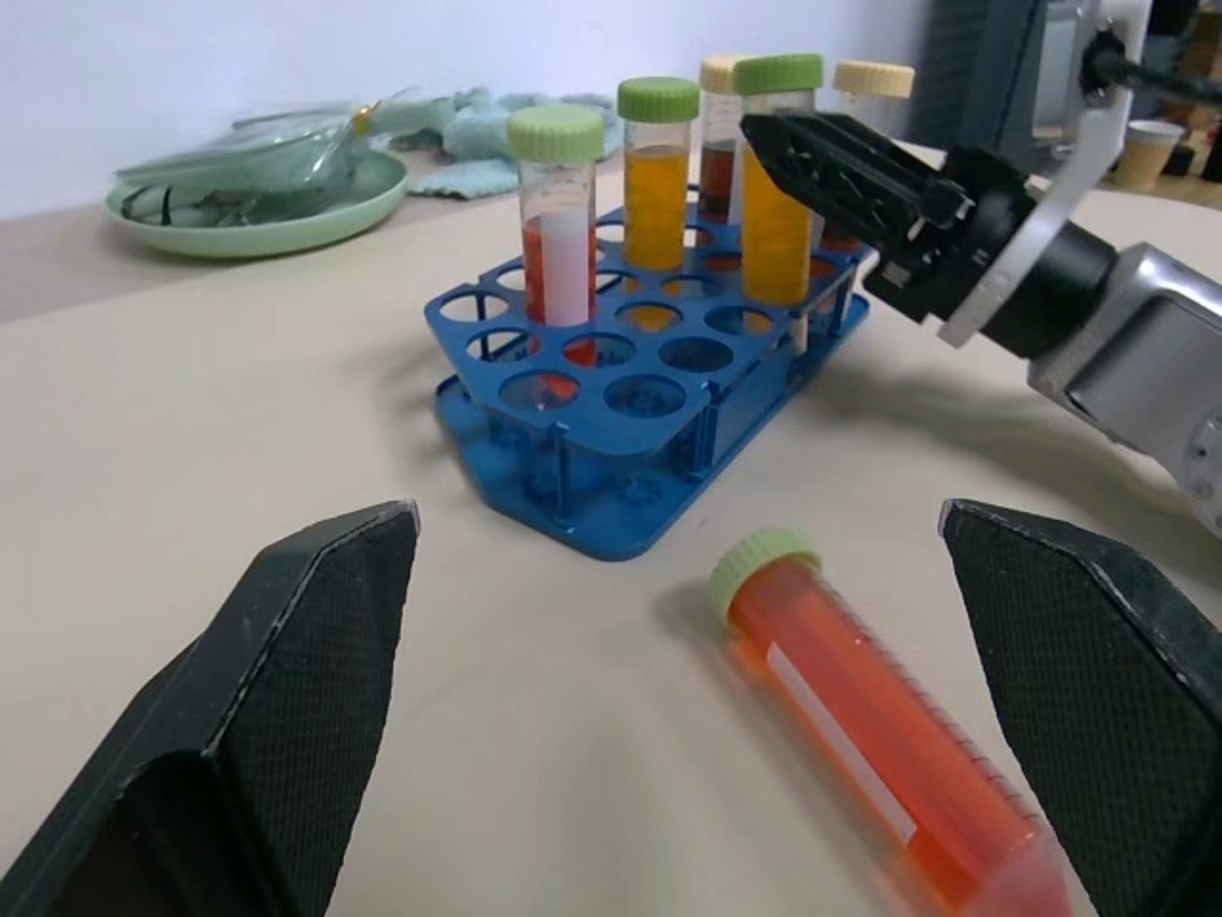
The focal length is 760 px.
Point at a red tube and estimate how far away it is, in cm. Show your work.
Location: (871, 719)
Endpoints: (844, 777), (934, 705)
Apparent size = sqrt((934 - 844)^2 + (777 - 705)^2) = 115 px
True size ≈ 2.8 cm
Depth = focal length * true size / apparent size = 760 * 2.8 / 115 = 18.5 cm
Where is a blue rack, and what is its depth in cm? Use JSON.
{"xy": [631, 411], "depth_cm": 26.0}
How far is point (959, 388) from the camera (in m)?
0.342
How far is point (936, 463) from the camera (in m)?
0.296
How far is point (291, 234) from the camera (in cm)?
45.6
